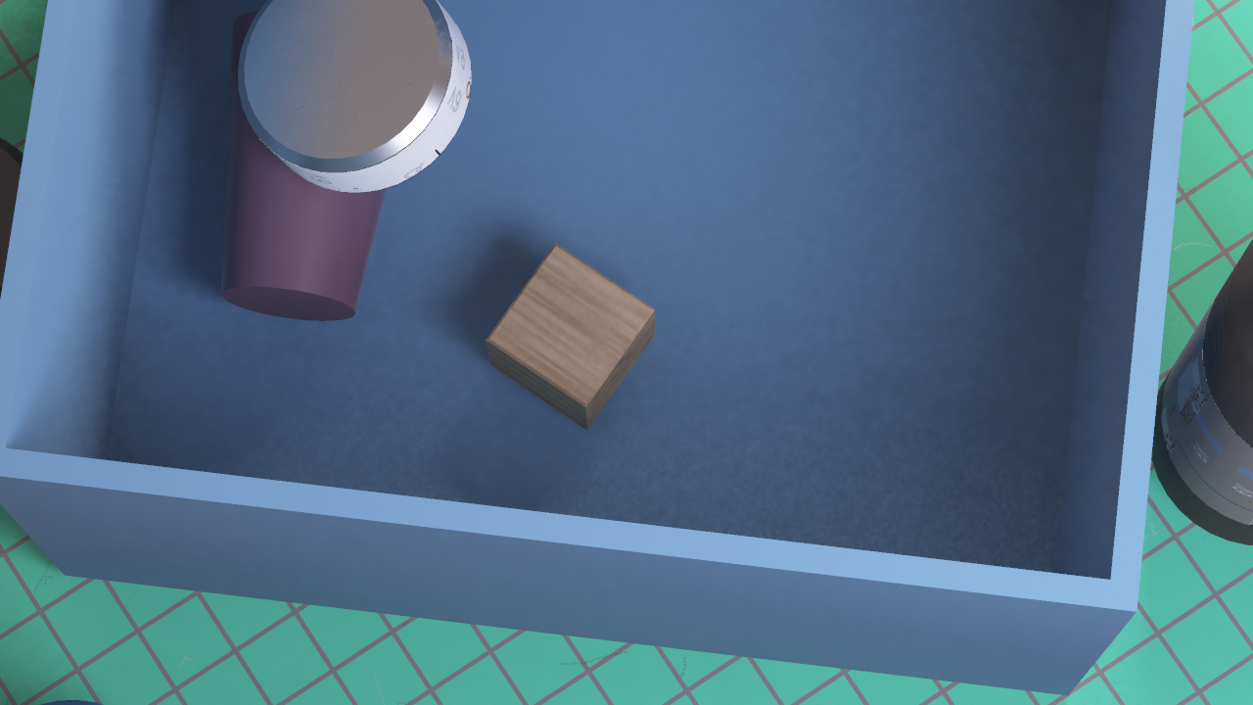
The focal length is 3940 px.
- the block at column 571, row 336 distance from viewpoint: 1.5 meters
- sensor-to-can at column 354, row 87 distance: 1.5 meters
- the can at column 354, row 87 distance from point column 69, row 468: 0.2 meters
- closer one (point column 907, row 2, point column 69, row 468): point column 69, row 468
- point column 803, row 32 distance from viewpoint: 1.6 meters
- point column 755, row 433 distance from lens: 1.6 meters
- point column 248, row 496 camera distance: 1.3 meters
- point column 112, row 526 depth from viewpoint: 1.4 meters
